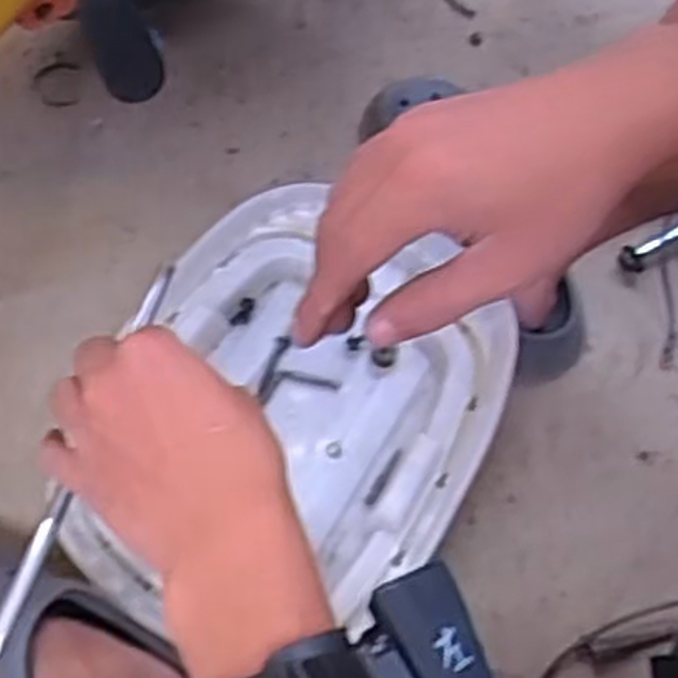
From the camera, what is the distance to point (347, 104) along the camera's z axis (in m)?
0.901

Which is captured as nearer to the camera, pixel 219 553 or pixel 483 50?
pixel 219 553

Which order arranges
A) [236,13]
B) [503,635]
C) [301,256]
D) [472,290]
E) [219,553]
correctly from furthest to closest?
[236,13]
[301,256]
[503,635]
[472,290]
[219,553]

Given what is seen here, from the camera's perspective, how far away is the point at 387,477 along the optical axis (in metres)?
0.767

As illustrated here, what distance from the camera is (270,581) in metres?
0.336

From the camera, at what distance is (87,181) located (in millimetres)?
859

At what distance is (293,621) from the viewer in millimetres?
330

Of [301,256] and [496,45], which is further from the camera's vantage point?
[496,45]

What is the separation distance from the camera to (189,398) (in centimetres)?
37.4

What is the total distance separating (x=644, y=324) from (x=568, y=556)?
7.88 inches

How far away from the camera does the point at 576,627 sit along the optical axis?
0.746 meters

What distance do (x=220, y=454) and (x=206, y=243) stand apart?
1.463 feet

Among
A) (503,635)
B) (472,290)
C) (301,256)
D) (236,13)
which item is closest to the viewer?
(472,290)

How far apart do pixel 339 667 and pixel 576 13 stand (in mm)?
814

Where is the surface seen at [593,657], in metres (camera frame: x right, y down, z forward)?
(0.170, 0.213, 0.735)

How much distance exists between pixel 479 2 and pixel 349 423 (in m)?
0.456

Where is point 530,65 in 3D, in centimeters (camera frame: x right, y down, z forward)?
(17.9, -25.7, 95.4)

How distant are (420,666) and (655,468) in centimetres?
49.7

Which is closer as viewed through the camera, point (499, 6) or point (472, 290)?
point (472, 290)

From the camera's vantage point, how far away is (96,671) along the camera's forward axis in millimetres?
610

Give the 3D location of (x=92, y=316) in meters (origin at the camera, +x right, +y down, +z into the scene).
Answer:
(-0.196, -0.018, 0.798)

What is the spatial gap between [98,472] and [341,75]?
0.611m

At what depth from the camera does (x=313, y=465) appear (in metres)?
0.764
